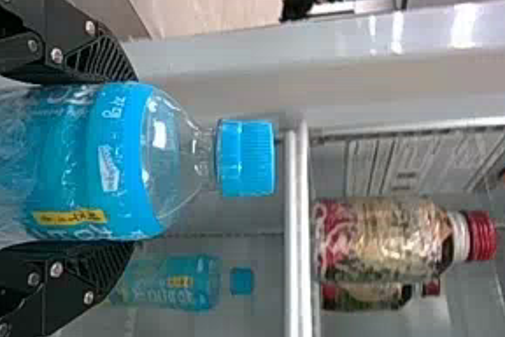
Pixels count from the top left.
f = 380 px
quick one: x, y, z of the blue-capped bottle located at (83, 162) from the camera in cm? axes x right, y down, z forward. (-6.4, 0.1, 13.4)
